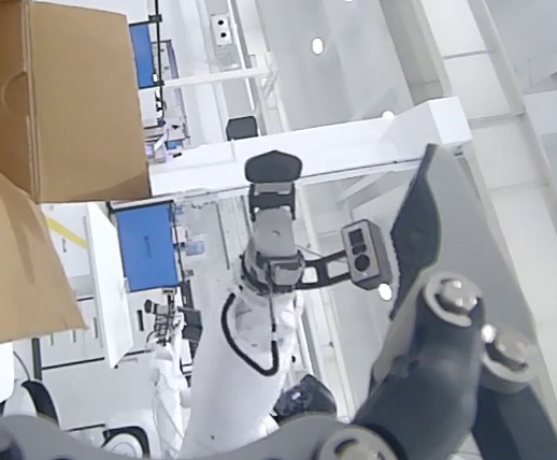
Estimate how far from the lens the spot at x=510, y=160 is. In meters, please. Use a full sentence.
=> Measured from the camera, the spot at x=510, y=160 is 5.250 m away.
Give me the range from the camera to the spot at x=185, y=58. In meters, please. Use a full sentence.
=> The camera is separated from the spot at x=185, y=58 by 6.389 m.
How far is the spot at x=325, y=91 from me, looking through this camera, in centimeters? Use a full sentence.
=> Looking through the camera, the spot at x=325, y=91 is about 655.7 cm away.
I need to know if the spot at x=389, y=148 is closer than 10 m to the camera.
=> yes
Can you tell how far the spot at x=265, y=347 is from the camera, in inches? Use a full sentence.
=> The z-distance from the camera to the spot at x=265, y=347 is 26.9 in.
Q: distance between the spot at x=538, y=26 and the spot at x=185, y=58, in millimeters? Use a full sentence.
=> The straight-line distance between the spot at x=538, y=26 and the spot at x=185, y=58 is 3836 mm.
